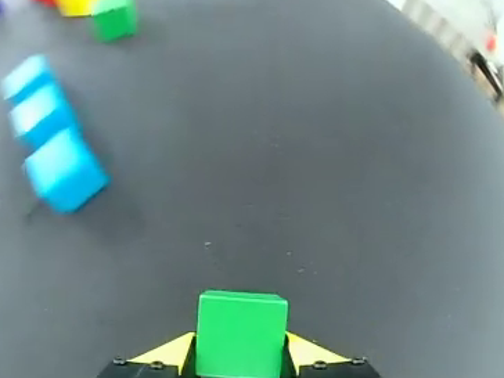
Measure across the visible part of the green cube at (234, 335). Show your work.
Real size ~ 3.2 cm
Endpoints: (195, 333), (285, 339)
Apparent size = sqrt((285 - 195)**2 + (339 - 333)**2) = 90 px
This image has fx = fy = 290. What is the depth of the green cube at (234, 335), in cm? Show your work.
Distance = focal length * real size / apparent size = 290 * 3.2 / 90 = 10.3 cm
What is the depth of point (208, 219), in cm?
15.5
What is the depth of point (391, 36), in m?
0.198
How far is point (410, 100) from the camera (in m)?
0.180
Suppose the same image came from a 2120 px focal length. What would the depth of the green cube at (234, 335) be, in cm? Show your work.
Distance = focal length * real size / apparent size = 2120 * 3.2 / 90 = 75.4 cm
